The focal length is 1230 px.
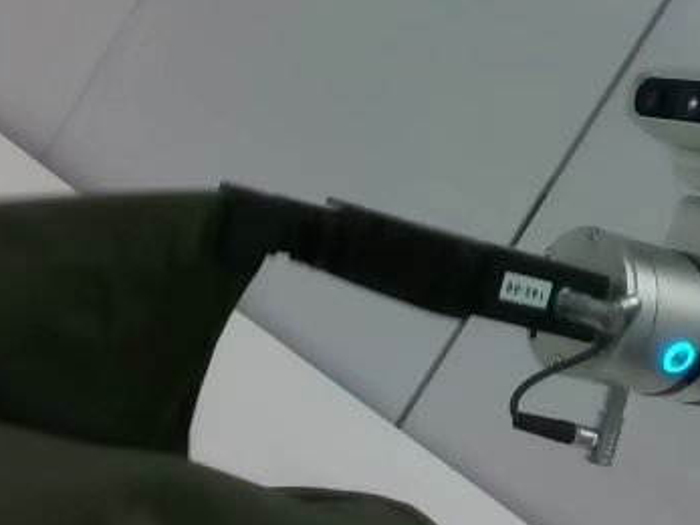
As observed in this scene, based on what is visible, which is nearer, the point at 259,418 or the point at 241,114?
the point at 259,418

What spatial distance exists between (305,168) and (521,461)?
28.1 centimetres

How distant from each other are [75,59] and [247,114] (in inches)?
6.87

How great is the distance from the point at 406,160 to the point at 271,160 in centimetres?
11.6

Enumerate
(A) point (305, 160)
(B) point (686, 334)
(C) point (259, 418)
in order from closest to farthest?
(B) point (686, 334), (C) point (259, 418), (A) point (305, 160)

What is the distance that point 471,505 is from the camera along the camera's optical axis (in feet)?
2.790

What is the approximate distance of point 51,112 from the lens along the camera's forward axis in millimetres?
1074

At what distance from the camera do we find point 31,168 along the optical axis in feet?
3.400

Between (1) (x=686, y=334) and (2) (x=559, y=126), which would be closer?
(1) (x=686, y=334)

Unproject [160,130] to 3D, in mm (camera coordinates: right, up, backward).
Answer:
(-158, 110, -1029)

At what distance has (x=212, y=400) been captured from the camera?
0.756 m

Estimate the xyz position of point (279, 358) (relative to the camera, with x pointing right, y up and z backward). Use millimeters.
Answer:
(-52, -71, -923)

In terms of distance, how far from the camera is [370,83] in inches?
37.61

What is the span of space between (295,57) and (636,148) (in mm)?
285

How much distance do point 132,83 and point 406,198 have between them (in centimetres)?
26.8

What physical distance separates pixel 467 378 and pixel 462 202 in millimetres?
131

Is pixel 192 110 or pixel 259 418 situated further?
pixel 192 110

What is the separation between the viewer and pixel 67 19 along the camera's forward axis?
1.068 meters

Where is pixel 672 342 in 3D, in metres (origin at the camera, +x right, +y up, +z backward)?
(0.119, -0.030, -0.453)

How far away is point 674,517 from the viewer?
857mm

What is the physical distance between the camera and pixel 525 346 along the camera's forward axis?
0.897 m

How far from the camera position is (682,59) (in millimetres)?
863

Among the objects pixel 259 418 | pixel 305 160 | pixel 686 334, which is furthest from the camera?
pixel 305 160
